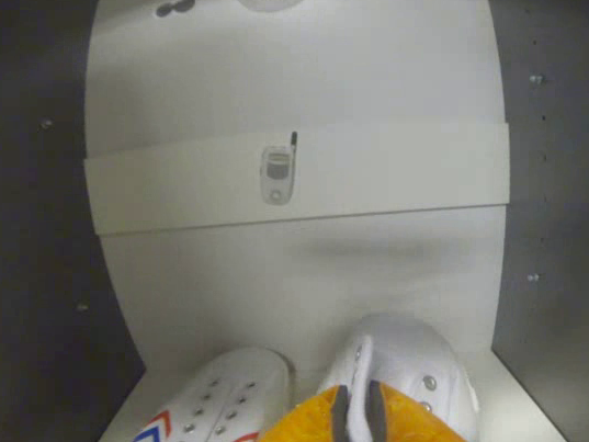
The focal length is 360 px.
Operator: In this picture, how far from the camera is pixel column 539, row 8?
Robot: 5.8 inches.
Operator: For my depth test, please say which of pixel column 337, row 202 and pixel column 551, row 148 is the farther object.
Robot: Pixel column 337, row 202.
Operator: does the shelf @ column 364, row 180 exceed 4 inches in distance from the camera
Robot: Yes.
